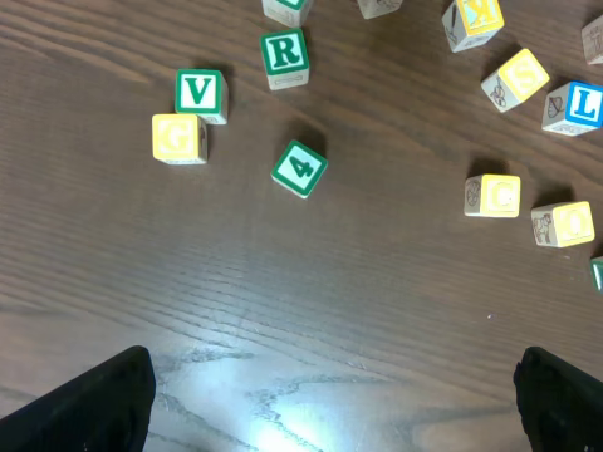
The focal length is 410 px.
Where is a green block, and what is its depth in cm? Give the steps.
Location: (299, 168)
Opposite edges: (288, 187), (311, 151)
Apparent span = sqrt((311 - 288)^2 + (187 - 151)^2) = 43 px
Real span ≈ 3.0 cm
Distance from the camera = focal length * real span / apparent span = 410 * 3.0 / 43 = 28.6 cm
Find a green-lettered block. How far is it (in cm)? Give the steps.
Location: (283, 44)
Opposite edges: (264, 63), (307, 55)
Apparent span = sqrt((307 - 264)^2 + (63 - 55)^2) = 44 px
Real span ≈ 3.0 cm
Distance from the camera = focal length * real span / apparent span = 410 * 3.0 / 44 = 28.0 cm
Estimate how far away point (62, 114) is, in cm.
29.7
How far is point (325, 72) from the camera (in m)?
0.313
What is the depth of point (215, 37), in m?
0.306
